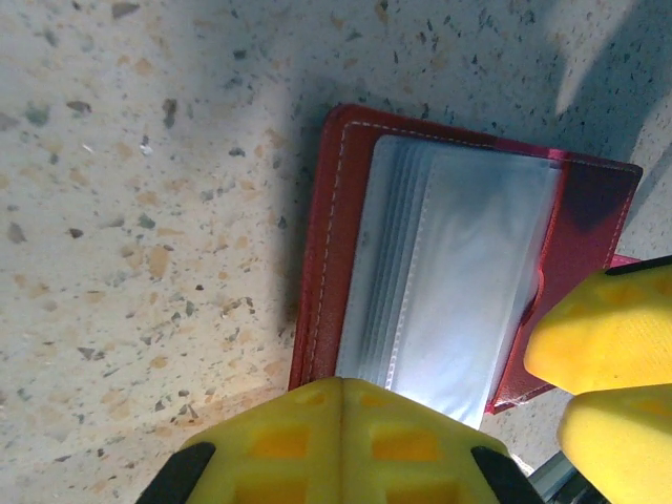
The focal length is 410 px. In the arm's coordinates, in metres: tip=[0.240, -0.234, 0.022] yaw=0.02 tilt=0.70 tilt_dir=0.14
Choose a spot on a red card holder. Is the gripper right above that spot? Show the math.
Red card holder: at (595, 189)
Where the gripper would land: (310, 374)
Error right in the picture ≈ 0.123 m
Error up in the picture ≈ 0.030 m
Picture right, in the arm's axes = (cos(yaw), sin(yaw)) = (cos(0.02), sin(0.02)) = (1.000, 0.020)
Picture up, in the arm's axes = (-sin(yaw), cos(yaw)) = (-0.020, 1.000)
Move = error right · picture right + error up · picture up = 0.123 · (1.000, 0.020) + 0.030 · (-0.020, 1.000) = (0.122, 0.032) m
New position = tip + move = (0.240, -0.234) + (0.122, 0.032) = (0.362, -0.202) m
Distance to move = √(0.122² + 0.032²) = 0.126 m
Lined up (within 0.02 m)? 0.126 ≥ 0.02, so no
